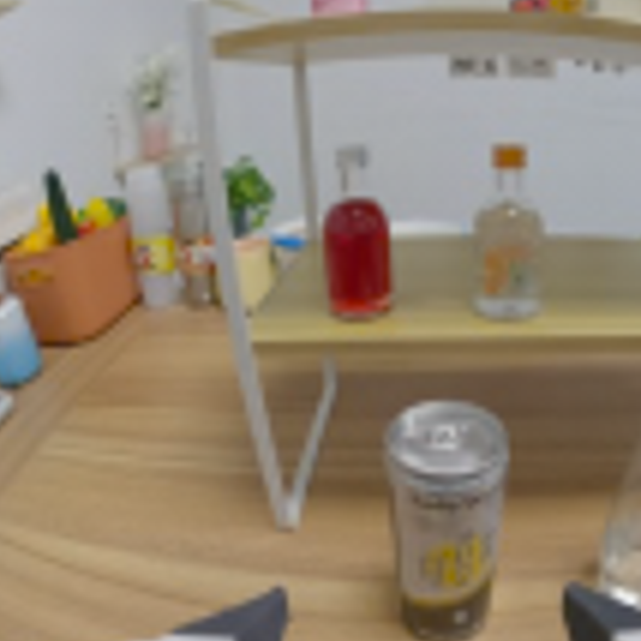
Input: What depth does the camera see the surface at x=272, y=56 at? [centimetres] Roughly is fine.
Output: About 29 cm from the camera.
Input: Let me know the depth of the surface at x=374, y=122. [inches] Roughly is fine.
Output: Somewhere near 77 in.
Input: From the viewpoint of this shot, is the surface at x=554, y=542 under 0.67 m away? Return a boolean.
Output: True
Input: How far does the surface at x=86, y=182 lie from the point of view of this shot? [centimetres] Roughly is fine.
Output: 125 cm from the camera.
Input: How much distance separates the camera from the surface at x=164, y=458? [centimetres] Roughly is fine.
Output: Close to 46 cm.
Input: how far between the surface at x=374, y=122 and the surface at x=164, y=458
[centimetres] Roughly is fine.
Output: Approximately 178 cm.
